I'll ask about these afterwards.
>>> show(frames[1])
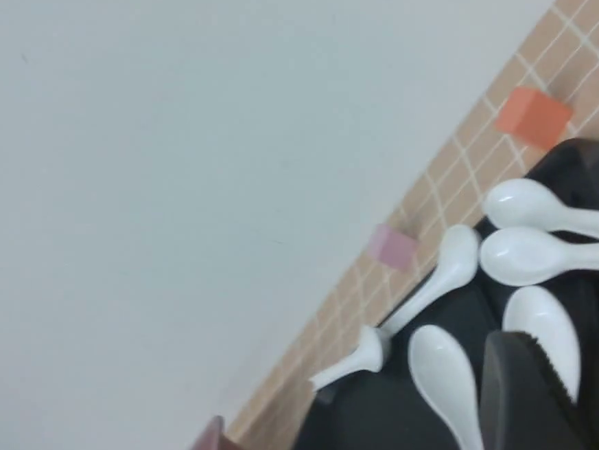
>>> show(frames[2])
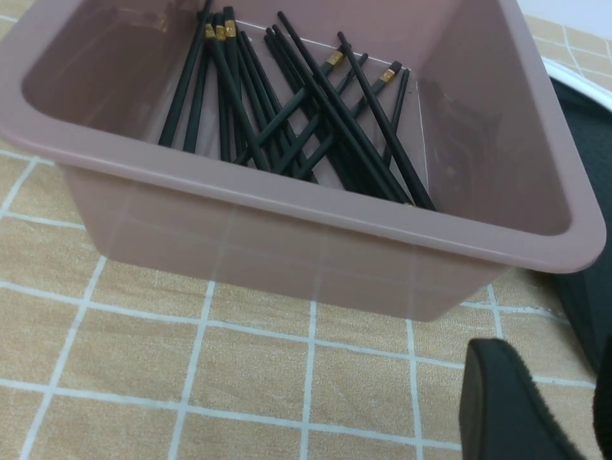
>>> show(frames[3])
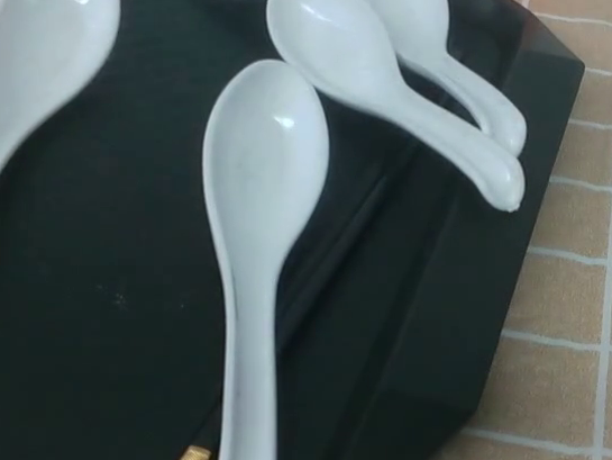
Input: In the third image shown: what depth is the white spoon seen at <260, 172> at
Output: 0.326 meters
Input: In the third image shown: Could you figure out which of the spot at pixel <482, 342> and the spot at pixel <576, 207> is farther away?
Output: the spot at pixel <576, 207>
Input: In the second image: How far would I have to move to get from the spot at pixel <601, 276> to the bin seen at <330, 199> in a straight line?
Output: 0.211 meters
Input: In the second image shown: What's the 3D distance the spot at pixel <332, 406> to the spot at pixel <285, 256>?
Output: 0.065 meters
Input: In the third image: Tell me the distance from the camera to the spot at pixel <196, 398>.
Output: 0.288 meters
